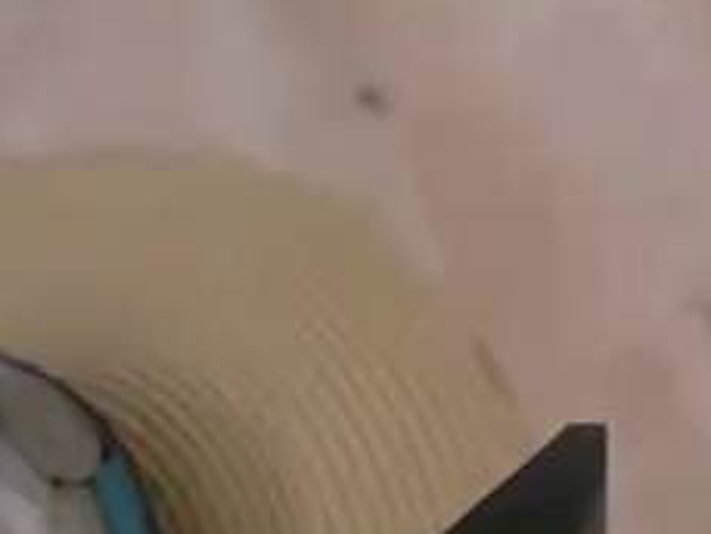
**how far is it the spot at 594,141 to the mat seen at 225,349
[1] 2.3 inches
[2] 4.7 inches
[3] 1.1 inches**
[2]

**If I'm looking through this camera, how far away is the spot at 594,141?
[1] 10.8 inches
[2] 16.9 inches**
[1]

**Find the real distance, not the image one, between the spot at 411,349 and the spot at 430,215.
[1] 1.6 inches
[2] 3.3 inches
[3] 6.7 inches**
[1]

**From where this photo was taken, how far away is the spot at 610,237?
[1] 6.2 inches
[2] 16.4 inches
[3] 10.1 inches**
[3]

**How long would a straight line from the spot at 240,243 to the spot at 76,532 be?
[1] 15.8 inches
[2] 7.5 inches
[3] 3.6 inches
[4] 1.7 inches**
[3]

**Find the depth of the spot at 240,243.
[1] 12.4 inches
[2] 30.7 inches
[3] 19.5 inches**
[1]

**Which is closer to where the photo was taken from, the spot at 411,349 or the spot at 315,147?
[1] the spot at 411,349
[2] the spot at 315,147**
[1]

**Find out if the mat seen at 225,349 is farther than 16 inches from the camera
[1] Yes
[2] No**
[2]

